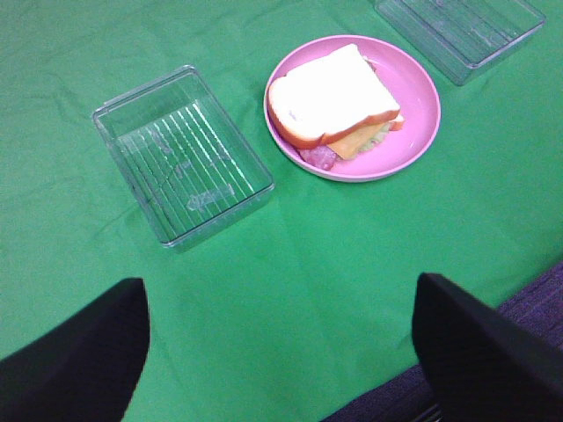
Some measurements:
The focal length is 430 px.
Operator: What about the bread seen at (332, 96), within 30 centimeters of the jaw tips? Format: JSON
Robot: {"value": false}
